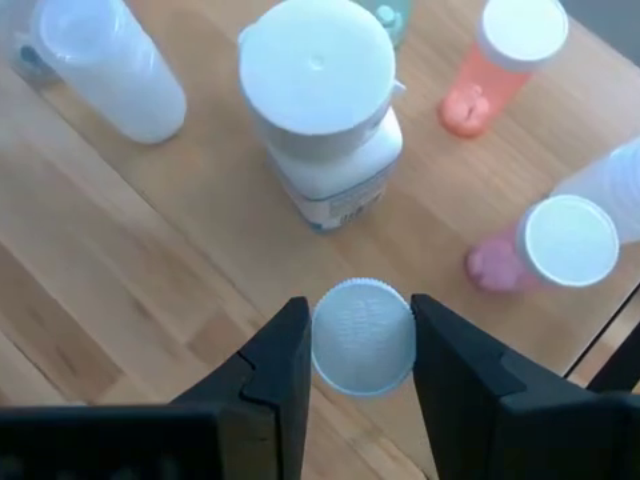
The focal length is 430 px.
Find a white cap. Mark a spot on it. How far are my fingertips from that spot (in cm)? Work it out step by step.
Where the fingertips would meet: at (363, 314), depth ≈ 10.9 cm
White cap: at (363, 324), depth ≈ 10.1 cm
Ahead = object depth − fingertip depth = 10.1 − 10.9 = -0.8 cm
Right of the fingertips ≈ -0.1 cm
Down from the fingertips ≈ 0.1 cm
Total distance = √(ahead² + right² + down²) = √((-0.8)² + (-0.1)² + 0.1²) = 0.8 cm
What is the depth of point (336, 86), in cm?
10.5
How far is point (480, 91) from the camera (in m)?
0.159
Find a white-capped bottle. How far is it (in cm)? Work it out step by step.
Location: (316, 62)
Edge pixels: (259, 133), (397, 82)
Apparent span = √((397 − 259)² + (133 − 82)²) = 147 px
Physical span ≈ 3.7 cm
Distance = focal length × physical span / apparent span = 430 × 3.7 / 147 = 10.8 cm
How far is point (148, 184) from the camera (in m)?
0.187
